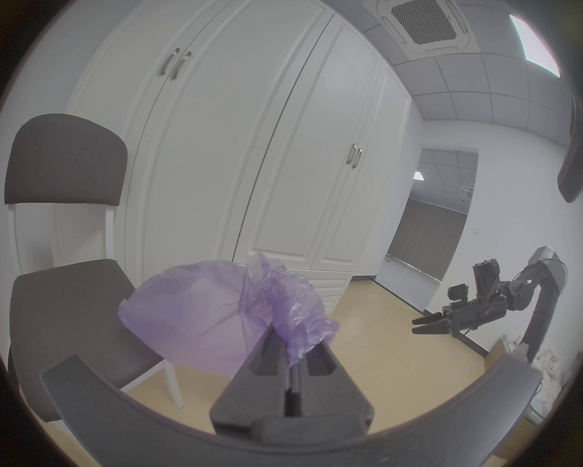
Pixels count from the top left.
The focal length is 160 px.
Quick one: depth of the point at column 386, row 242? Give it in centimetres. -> ~218.1 cm.
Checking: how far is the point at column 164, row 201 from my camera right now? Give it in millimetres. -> ~404 mm.
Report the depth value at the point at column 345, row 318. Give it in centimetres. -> ~120.4 cm.
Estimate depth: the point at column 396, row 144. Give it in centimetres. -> ~79.5 cm.
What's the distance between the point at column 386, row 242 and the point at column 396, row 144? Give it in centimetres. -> ~174.1 cm.
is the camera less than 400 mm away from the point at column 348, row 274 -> Nope.
